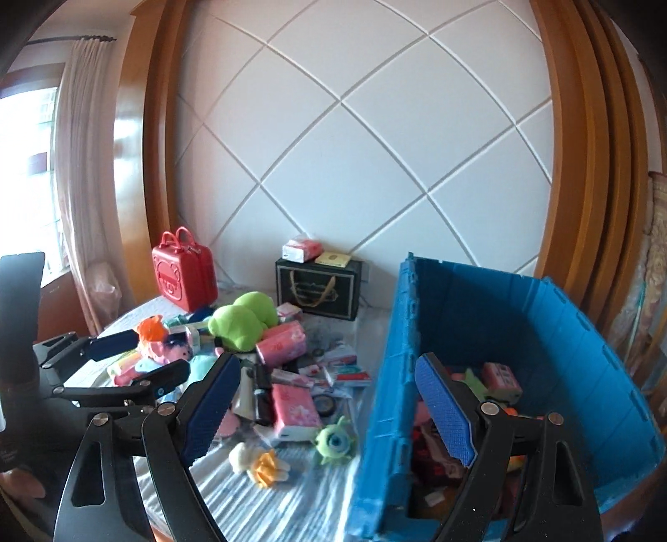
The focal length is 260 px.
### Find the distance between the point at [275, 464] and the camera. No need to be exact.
37 centimetres

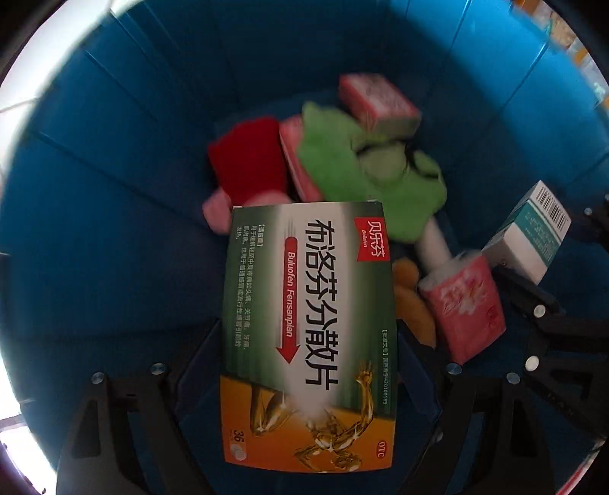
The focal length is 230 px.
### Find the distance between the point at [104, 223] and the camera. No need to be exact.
11 centimetres

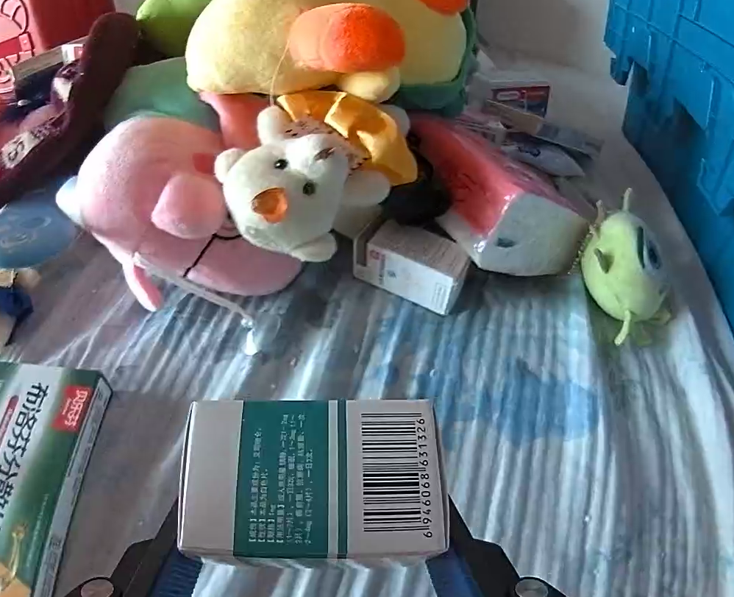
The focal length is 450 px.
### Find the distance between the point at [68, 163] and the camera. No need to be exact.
21 centimetres

